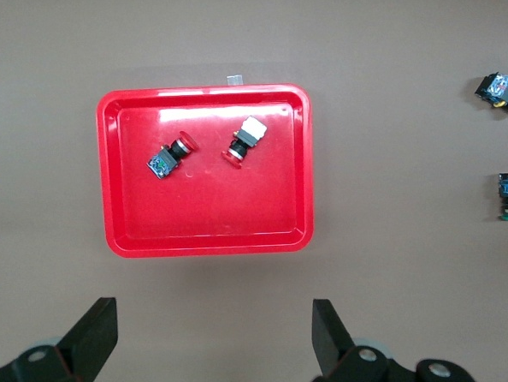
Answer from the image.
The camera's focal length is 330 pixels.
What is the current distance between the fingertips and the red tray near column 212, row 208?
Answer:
About 388 mm straight-line.
